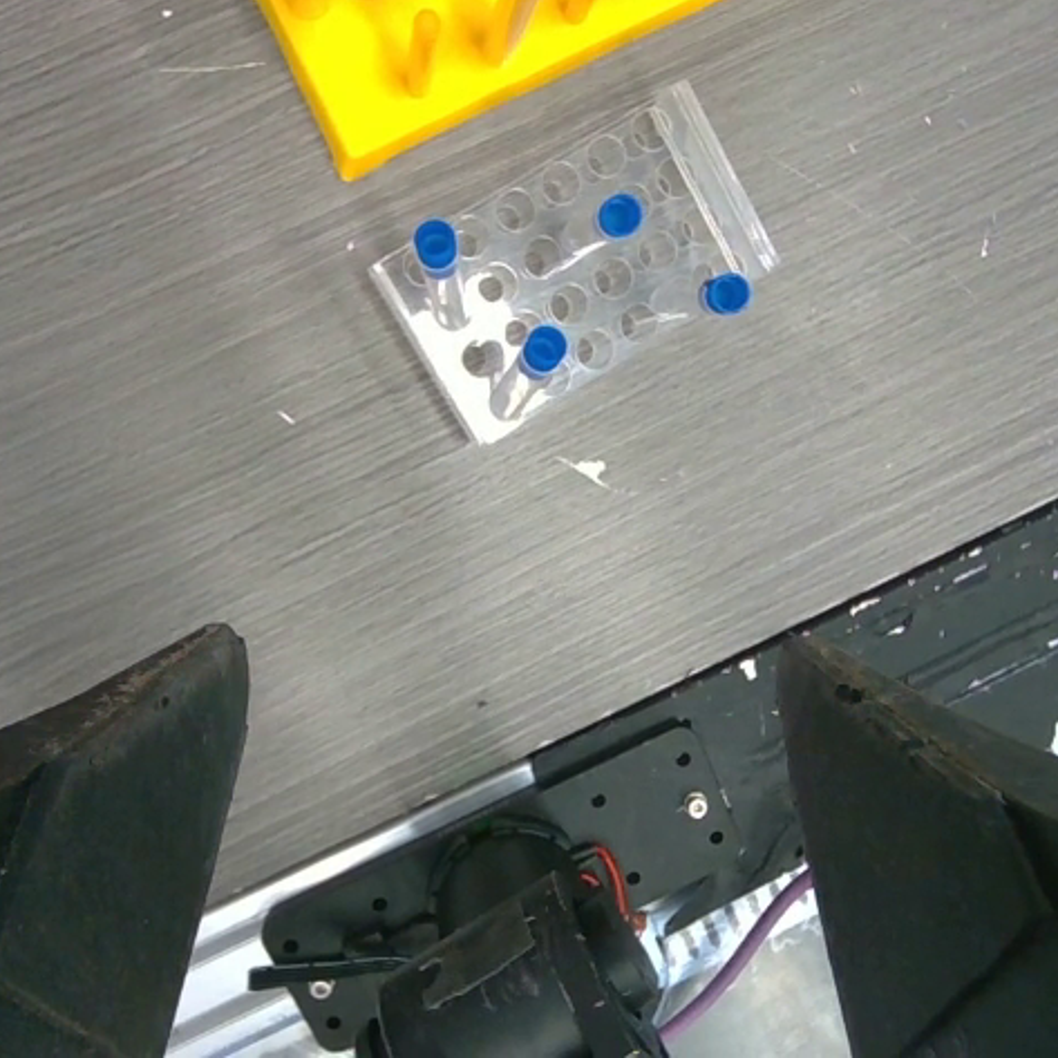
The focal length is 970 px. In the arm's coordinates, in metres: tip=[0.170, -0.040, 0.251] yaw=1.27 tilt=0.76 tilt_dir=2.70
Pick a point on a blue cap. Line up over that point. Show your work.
Blue cap: at (620, 213)
Spot straight below the gripper: (438, 497)
Error right in the picture ≈ 0.054 m
Error up in the picture ≈ 0.095 m
Picture right, in the arm's axes = (cos(yaw), sin(yaw)) = (cos(1.27), sin(1.27)) = (0.296, 0.955)
Picture up, in the arm's axes = (-sin(yaw), cos(yaw)) = (-0.955, 0.296)
Move = error right × picture right + error up × picture up = 0.054 × (0.296, 0.955) + 0.095 × (-0.955, 0.296) = (-0.075, 0.080) m
Goal = tip + move = (0.170, -0.040) + (-0.075, 0.080) = (0.095, 0.040) m
Length of the move = √((-0.075)² + 0.080²) = 0.110 m
Lined up before the move (within 0.02 m)? 0.110 ≥ 0.02, so no
